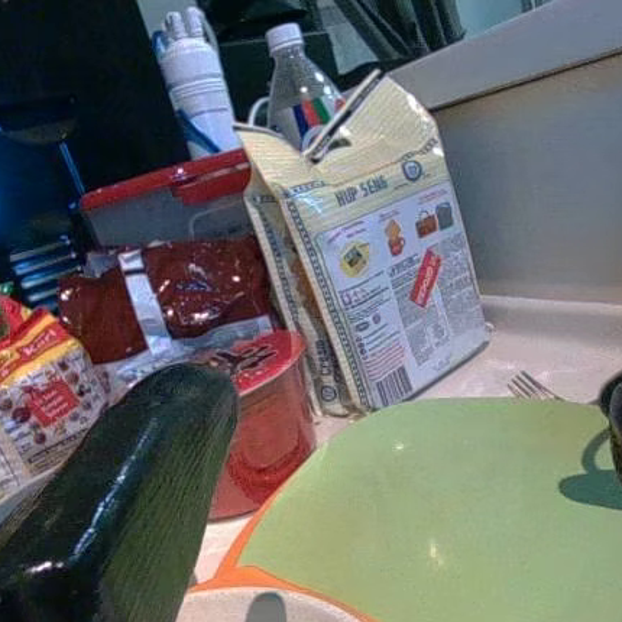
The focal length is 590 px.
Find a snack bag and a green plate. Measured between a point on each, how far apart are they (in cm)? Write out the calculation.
Snack bag: pixel (366, 196), depth ~ 40.6 cm
Green plate: pixel (473, 524), depth ~ 29.1 cm
Offset across the image ~ 20.0 cm
Depth offset = 40.6 - 29.1 = 11.5 cm
Distance = sqrt(offset across the image**2 + depth offset**2) = sqrt(20.0**2 + 11.5**2) = 23.1 cm
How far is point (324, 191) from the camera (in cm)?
39.3
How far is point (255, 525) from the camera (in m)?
0.327
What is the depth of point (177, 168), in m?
0.487
